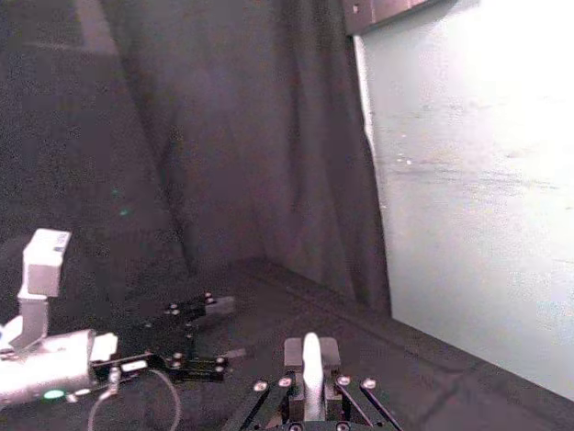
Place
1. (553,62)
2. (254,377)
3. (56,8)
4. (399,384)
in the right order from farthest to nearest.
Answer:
1. (56,8)
2. (553,62)
3. (254,377)
4. (399,384)

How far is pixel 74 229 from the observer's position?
730mm

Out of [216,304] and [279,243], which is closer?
[216,304]

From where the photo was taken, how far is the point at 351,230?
92.5 cm

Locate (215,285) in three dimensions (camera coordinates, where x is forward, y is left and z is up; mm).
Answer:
(794, 157, -153)

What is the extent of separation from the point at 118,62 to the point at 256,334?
0.585 metres

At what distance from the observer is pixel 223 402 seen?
44.6cm

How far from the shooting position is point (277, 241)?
0.938 metres

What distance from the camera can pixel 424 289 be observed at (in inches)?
35.01

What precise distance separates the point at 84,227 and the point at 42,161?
149mm

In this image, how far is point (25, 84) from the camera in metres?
0.649

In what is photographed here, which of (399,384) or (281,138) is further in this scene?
(281,138)

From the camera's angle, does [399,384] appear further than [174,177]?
No

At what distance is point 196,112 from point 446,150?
53.9 cm

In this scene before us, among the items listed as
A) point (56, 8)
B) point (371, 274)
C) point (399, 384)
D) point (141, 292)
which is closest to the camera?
point (399, 384)

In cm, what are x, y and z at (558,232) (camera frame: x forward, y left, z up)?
(60.9, -46.1, -3.0)

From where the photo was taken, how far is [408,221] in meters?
0.873

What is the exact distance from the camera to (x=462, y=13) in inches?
24.99

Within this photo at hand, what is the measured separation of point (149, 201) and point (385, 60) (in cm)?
60.7

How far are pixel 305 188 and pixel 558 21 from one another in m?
0.566

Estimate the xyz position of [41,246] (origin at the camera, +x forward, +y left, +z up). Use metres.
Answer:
(0.282, 0.193, -0.025)

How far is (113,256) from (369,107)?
67.7 centimetres

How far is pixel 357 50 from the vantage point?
835mm
